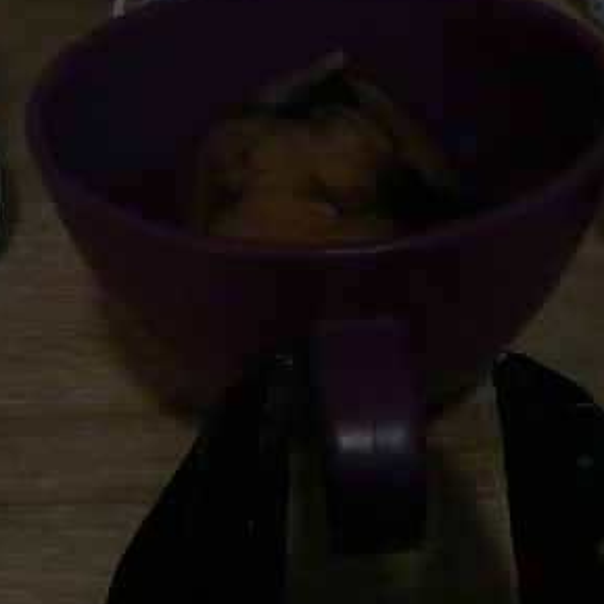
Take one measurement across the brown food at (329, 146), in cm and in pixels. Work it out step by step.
Real span ≈ 4.6 cm
Opposite edges: (205, 146), (433, 146)
Span in the image = 433 − 205 = 228 px
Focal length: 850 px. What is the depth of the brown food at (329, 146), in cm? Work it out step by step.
Depth = focal length × real span ÷ span in the image = 850 × 4.6 ÷ 228 = 17.1 cm
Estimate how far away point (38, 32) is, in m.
0.30
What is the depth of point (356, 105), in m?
0.17
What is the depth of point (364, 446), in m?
0.10
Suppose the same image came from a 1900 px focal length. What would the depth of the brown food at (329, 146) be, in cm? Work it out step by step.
Depth = focal length × real span ÷ span in the image = 1900 × 4.6 ÷ 228 = 38.3 cm
